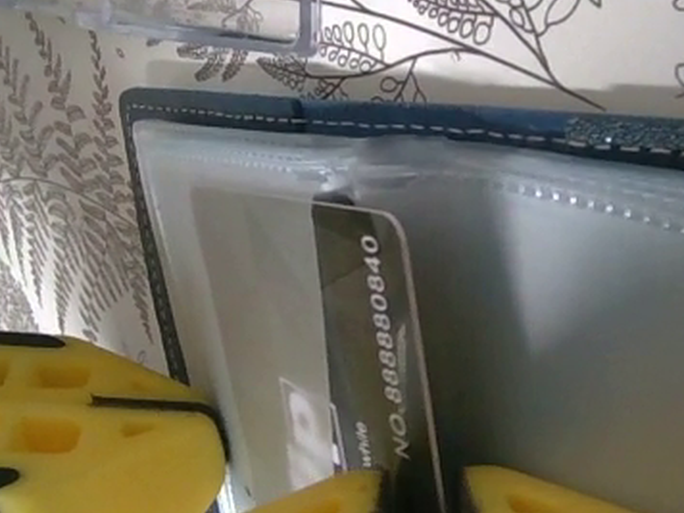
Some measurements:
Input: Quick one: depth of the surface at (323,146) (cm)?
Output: 9.6 cm
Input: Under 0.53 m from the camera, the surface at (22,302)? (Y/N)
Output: Y
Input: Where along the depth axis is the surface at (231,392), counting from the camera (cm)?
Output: 13.3 cm
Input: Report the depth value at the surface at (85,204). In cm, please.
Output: 19.7 cm
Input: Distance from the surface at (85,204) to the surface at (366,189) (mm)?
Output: 128 mm
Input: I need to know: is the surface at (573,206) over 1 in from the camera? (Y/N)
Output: Y
